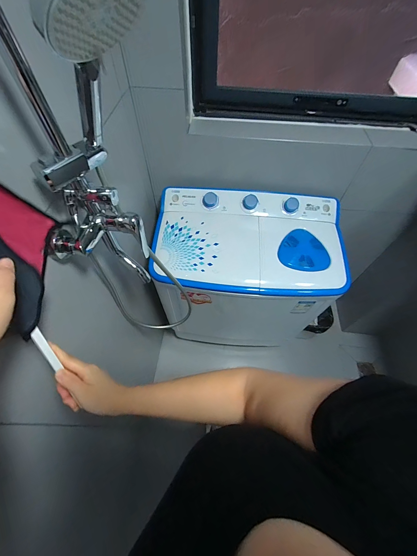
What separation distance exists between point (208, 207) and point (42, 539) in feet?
3.378

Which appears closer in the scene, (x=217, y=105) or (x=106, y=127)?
(x=106, y=127)

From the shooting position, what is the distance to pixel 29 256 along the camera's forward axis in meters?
0.408

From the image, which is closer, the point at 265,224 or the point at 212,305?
the point at 265,224

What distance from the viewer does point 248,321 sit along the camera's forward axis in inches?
60.46

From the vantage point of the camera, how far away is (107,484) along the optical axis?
72.5 cm

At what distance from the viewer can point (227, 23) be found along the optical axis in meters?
1.438

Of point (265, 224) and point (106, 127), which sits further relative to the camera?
point (265, 224)

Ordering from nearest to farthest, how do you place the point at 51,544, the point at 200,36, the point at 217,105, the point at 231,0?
the point at 51,544 < the point at 200,36 < the point at 217,105 < the point at 231,0

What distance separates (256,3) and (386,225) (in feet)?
4.690

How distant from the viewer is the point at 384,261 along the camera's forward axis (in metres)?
1.394

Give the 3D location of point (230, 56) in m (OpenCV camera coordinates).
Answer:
(0.144, -1.437, 1.555)

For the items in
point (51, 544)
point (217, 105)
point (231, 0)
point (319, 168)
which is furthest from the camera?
point (231, 0)

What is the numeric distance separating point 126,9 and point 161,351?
1432 mm

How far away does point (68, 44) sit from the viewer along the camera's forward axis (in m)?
0.243

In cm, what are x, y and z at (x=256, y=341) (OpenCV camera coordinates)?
(30.9, 40.9, 155.1)

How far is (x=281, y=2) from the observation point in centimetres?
133.6

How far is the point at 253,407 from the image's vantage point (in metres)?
0.325

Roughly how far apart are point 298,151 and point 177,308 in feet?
3.001

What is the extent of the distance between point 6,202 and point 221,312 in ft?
4.233

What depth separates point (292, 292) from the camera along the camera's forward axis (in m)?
0.817

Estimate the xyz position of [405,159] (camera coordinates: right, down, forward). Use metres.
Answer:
(0.717, -0.430, 0.872)

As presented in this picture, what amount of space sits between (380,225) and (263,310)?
0.776 m
